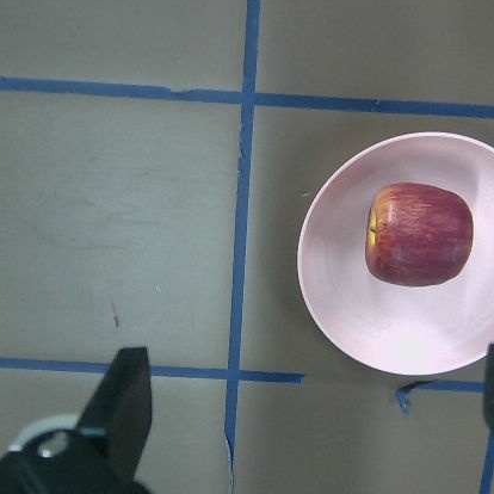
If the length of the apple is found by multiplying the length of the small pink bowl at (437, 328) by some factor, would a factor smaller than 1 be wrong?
no
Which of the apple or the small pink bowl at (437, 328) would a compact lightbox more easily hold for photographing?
the apple
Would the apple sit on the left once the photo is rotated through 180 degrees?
yes
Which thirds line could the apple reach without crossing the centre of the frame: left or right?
right
